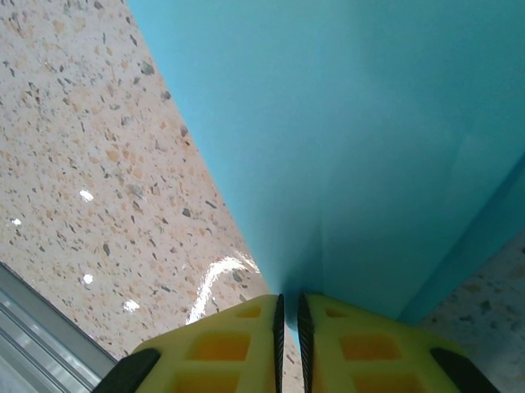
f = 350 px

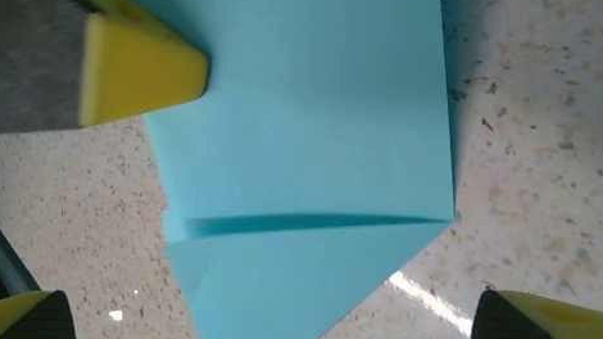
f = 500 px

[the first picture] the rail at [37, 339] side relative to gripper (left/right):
Left.
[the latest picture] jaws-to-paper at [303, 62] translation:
1.0 centimetres right, 2.4 centimetres up and 7.5 centimetres forward.
